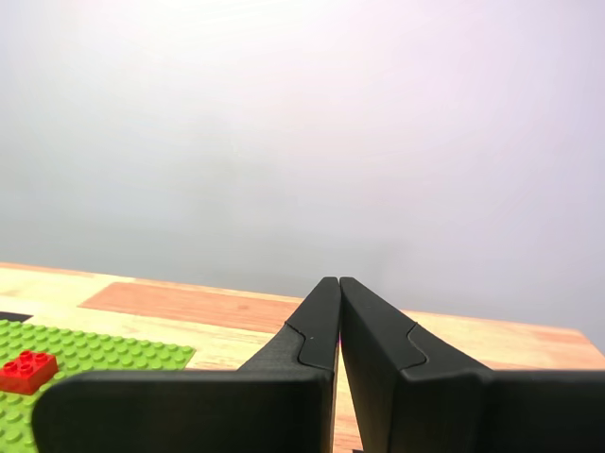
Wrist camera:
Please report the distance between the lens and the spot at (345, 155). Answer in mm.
Approximately 955 millimeters
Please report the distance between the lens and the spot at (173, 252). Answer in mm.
Approximately 1113 millimeters
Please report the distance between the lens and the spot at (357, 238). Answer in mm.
Approximately 1021 millimeters
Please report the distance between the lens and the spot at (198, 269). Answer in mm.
Approximately 1120 millimeters
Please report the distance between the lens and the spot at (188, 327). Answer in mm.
Approximately 449 millimeters
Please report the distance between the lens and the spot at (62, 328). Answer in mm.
Approximately 433 millimeters
